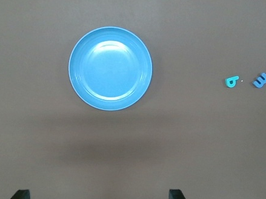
Report the depth value at the blue plate at column 110, row 68. Roughly is fine. -> about 572 mm
in the cam frame, jaws up or down toward the blue plate at column 110, row 68 -> up
